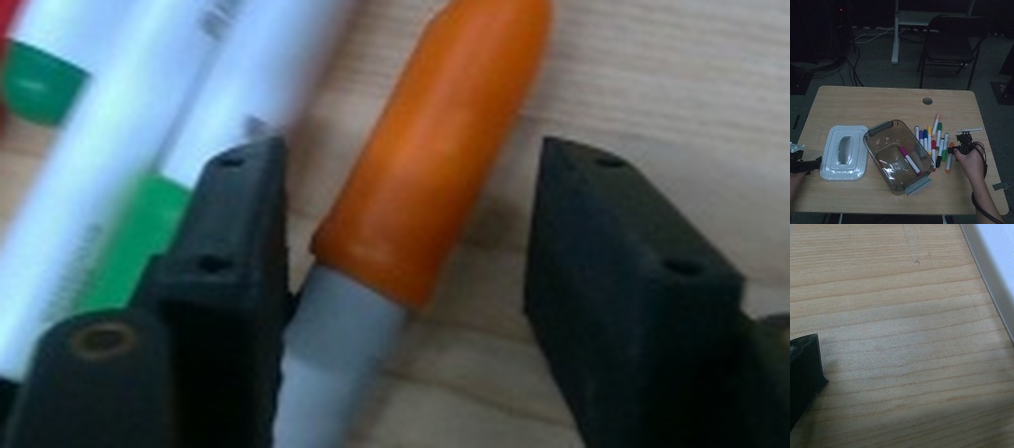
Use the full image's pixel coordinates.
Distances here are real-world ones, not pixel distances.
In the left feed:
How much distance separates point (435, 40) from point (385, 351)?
1.64 inches

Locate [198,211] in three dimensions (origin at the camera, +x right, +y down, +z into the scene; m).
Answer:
(-0.019, -0.001, 0.078)

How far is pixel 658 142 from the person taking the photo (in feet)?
0.387

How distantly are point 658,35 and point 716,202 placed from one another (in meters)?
0.025

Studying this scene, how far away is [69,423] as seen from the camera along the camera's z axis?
5.7 cm

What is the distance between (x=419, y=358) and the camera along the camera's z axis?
11.8 centimetres

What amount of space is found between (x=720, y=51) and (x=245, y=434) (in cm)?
8.6

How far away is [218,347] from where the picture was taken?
0.226 ft

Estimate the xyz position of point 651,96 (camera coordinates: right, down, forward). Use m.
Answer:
(0.036, -0.018, 0.119)

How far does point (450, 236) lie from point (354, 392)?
23mm

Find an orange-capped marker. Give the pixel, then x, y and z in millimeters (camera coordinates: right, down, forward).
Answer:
[442, 120], at (6, -14, 107)

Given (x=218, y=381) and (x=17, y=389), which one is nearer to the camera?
(x=218, y=381)

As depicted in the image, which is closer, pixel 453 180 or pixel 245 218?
pixel 245 218

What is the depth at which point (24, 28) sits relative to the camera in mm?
114

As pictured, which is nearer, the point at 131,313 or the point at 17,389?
the point at 131,313

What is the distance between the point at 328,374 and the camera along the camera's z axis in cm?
10.5

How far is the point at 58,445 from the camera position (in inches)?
2.17

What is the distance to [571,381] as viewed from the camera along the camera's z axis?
8.6 centimetres
